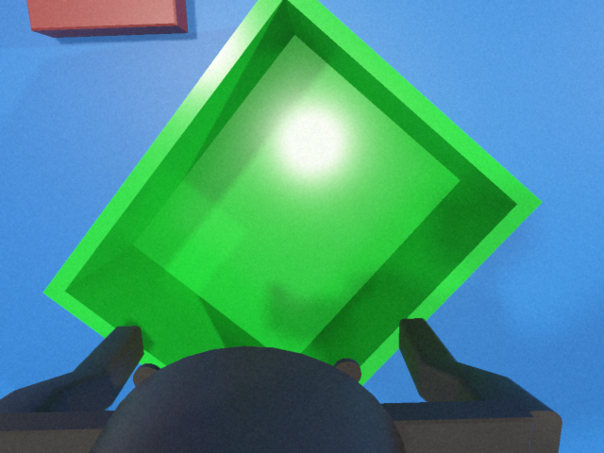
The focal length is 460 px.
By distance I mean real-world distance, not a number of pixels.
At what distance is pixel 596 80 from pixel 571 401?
183 millimetres

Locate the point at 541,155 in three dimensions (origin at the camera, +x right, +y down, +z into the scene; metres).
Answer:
(0.126, -0.037, 0.239)

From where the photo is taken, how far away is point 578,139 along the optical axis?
0.237 meters

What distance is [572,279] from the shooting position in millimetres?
254

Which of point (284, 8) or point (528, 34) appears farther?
point (528, 34)

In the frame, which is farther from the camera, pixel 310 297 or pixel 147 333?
pixel 310 297

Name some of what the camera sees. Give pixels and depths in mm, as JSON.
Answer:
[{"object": "bin", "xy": [293, 206], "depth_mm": 247}]

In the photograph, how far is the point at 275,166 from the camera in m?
0.242

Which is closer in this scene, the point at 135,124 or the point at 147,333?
the point at 147,333

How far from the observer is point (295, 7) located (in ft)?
0.521

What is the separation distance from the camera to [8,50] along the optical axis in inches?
9.31

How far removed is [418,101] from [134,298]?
153mm

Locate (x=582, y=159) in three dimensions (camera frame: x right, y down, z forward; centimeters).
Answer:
(14.7, -3.5, 23.9)

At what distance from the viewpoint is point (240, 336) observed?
10.04 inches

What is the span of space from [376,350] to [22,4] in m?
0.242

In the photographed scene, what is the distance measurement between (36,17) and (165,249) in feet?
0.419

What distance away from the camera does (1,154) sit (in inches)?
9.79

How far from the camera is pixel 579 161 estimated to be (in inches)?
9.42
